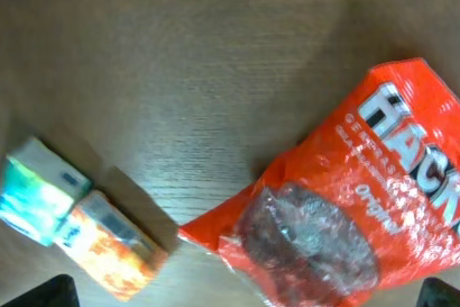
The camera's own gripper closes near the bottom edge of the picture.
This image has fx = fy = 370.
Operator: Quick sanity check: is the red bag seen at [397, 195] closer than 0.21 m to the end effector tips? Write 1 for yes and 0 for no.
Robot: 1
